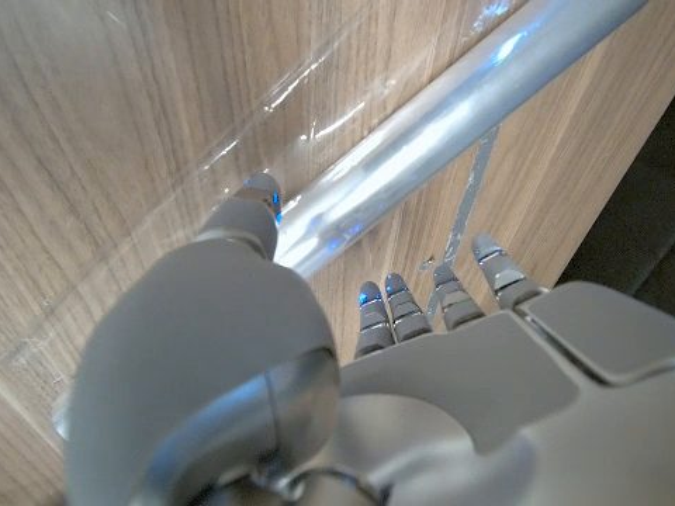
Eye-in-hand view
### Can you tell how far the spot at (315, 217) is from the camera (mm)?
About 202 millimeters.

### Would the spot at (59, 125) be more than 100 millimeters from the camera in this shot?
Yes.

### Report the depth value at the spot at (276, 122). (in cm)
About 19.2 centimeters.

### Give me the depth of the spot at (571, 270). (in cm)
About 47.5 centimeters.

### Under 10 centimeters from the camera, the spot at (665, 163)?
No.

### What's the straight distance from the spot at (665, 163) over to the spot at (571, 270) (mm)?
About 181 millimeters.

